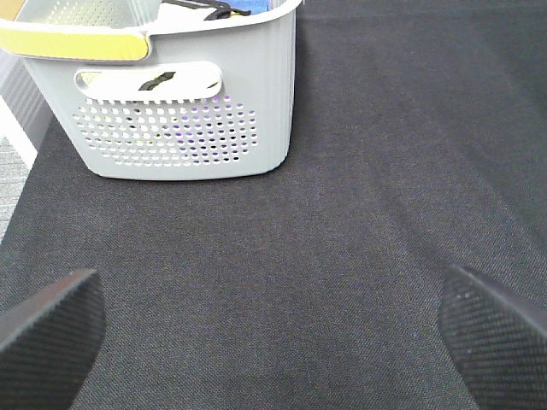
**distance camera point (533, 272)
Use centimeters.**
37.4

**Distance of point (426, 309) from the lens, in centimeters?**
35.8

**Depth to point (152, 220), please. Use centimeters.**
42.8

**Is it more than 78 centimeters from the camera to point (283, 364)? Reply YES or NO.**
NO.

